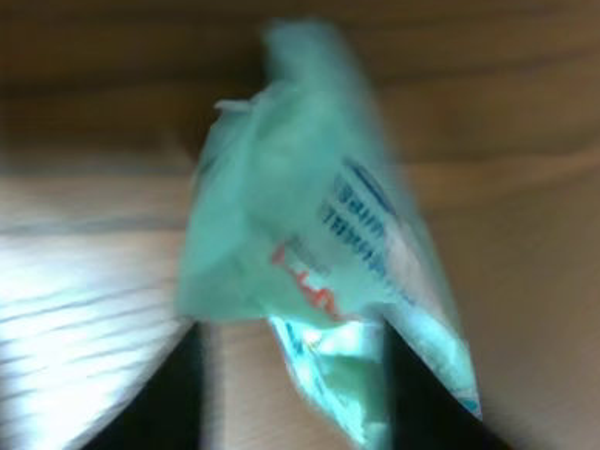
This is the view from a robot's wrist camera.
**How big is the gap between the gripper tips and the green packet near column 310, row 257?**
around 0.02 metres

